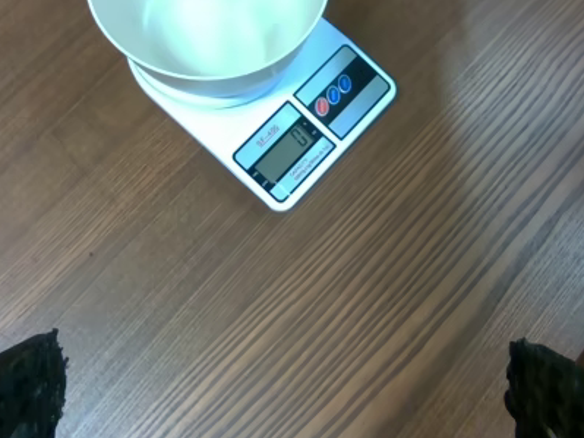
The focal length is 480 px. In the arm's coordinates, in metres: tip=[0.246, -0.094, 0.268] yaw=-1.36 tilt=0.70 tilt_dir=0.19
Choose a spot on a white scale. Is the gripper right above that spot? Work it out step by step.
White scale: at (280, 136)
Going straight down, the gripper lands at: (286, 324)
Error right in the image: about -0.007 m
Error up in the image: about 0.146 m
Image right, in the arm's axes = (cos(yaw), sin(yaw)) = (cos(-1.36), sin(-1.36)) = (0.209, -0.978)
Image up, in the arm's axes = (-sin(yaw), cos(yaw)) = (0.978, 0.209)
Move = error right * image right + error up * image up = -0.007 * (0.209, -0.978) + 0.146 * (0.978, 0.209) = (0.141, 0.037) m
Goal = tip + move = (0.246, -0.094) + (0.141, 0.037) = (0.387, -0.057) m
Distance to move = sqrt(0.141^2 + 0.037^2) = 0.146 m
Lined up (within 0.02 m)? 0.146 >= 0.02, so no
